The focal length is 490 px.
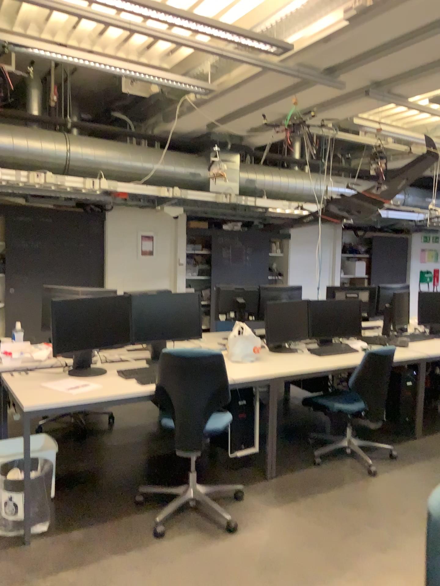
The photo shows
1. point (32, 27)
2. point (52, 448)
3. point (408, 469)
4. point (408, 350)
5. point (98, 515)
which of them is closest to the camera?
point (98, 515)

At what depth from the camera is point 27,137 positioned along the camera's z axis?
4469 mm

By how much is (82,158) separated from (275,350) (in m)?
2.55

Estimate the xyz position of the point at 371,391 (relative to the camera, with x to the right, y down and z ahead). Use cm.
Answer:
(110, 73, 357)

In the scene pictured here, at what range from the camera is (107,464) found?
11.5 feet

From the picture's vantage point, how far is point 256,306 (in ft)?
15.9

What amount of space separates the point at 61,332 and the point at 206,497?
135cm

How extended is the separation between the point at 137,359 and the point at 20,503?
4.07 feet

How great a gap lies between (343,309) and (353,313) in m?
0.11

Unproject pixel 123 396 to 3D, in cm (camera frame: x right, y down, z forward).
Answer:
(-55, 59, 275)

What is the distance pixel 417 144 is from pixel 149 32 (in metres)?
2.15

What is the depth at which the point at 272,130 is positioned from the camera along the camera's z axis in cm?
493

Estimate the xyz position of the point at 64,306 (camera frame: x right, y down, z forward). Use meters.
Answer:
(-0.97, 0.10, 3.03)

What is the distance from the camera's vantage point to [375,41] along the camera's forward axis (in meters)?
2.95

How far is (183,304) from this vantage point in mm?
3621

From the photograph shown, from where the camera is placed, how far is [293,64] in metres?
3.24

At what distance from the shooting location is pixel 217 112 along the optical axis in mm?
4328

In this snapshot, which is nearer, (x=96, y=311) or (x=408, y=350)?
(x=96, y=311)

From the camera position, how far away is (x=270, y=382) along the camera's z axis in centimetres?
339

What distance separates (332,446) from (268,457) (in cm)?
66

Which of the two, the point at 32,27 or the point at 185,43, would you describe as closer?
the point at 185,43

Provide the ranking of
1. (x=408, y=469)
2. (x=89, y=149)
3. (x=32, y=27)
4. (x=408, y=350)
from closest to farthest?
1. (x=32, y=27)
2. (x=408, y=469)
3. (x=408, y=350)
4. (x=89, y=149)

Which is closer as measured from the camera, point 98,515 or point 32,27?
point 98,515
